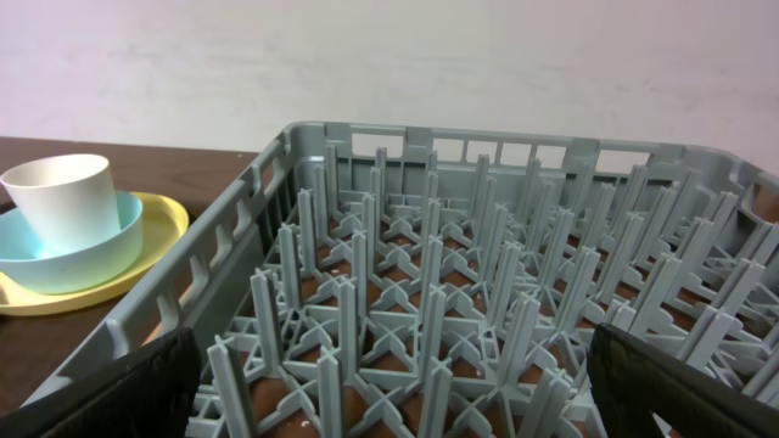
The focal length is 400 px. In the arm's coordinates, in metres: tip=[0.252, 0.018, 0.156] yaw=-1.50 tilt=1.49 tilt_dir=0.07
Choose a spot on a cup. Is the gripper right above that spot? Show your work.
Cup: pixel (57, 186)
Where the gripper would land: below the picture
Gap right in the picture ≈ -0.257 m
Gap up in the picture ≈ 0.213 m
Picture right, in the arm's axes = (cos(yaw), sin(yaw)) = (cos(-1.50), sin(-1.50)) = (0.071, -0.997)
Picture up, in the arm's axes = (-sin(yaw), cos(yaw)) = (0.997, 0.071)
Move = gap right · picture right + gap up · picture up = -0.257 · (0.071, -0.997) + 0.213 · (0.997, 0.071) = (0.194, 0.271) m
Target = tip + move = (0.252, 0.018) + (0.194, 0.271) = (0.446, 0.289) m
Length of the move = √(0.194² + 0.271²) = 0.333 m
Lined up (within 0.02 m)? 0.333 ≥ 0.02, so no
